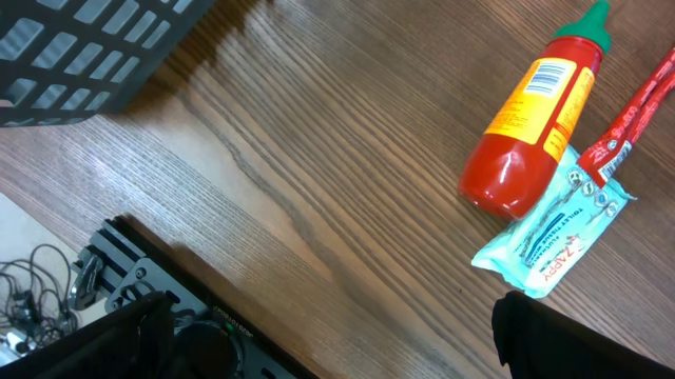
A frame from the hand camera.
Question: In 3D, how far are the fingertips from the red bottle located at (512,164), in cm? Number only.
Answer: 20.6

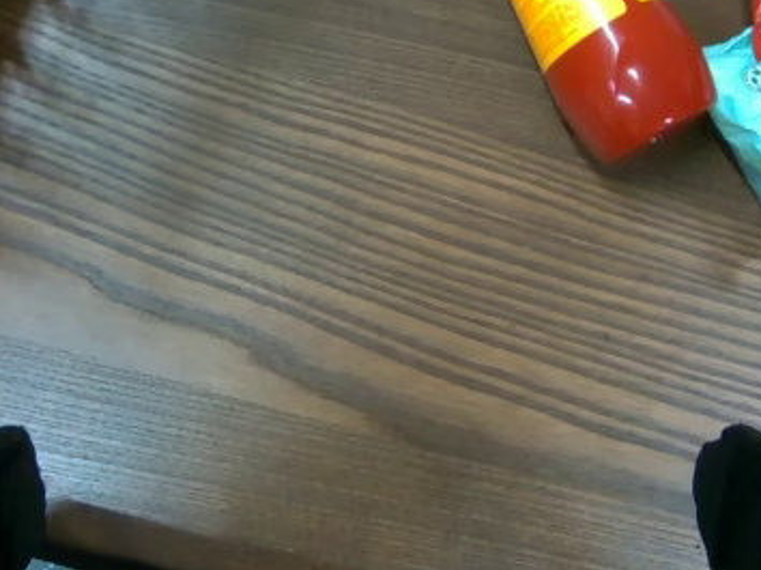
Question: In 3D, how far are the fingertips from the red sauce bottle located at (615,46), in cm? Number only.
Answer: 23.6

